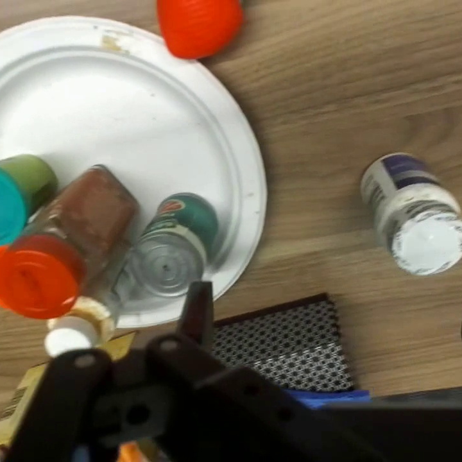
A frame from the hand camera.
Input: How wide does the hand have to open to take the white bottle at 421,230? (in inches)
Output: Roughly 1.8 in.
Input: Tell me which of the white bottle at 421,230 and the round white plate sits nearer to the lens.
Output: The white bottle.
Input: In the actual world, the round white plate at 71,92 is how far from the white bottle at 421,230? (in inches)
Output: Roughly 8.9 in.
